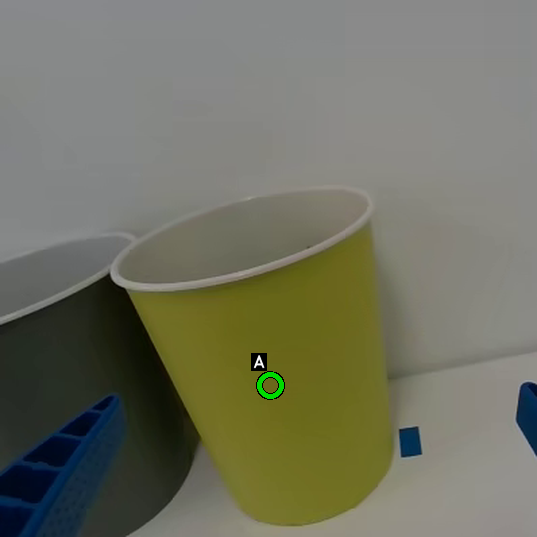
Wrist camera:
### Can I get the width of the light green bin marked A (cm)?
16.8 cm

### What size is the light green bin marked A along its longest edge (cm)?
28.0 cm

